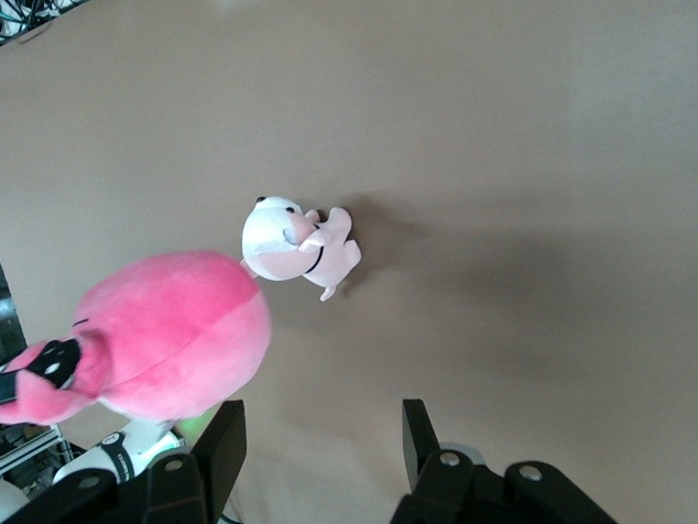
Query: What's the depth to pixel <127, 330>? Give it in mm. Use a full sentence.
Result: The distance from the camera to pixel <127, 330> comes out to 351 millimetres.
Query: What is the depth value of the toy @ <173, 327>? Give it in mm. Use a full sentence. If something is missing from the image, reply skip.
Result: In camera coordinates, the toy @ <173, 327> has a depth of 362 millimetres.
Query: What's the distance from my viewpoint to pixel <369, 222>? Give it in mm. Tell me briefly.
Result: The distance between the lens and pixel <369, 222> is 647 millimetres.
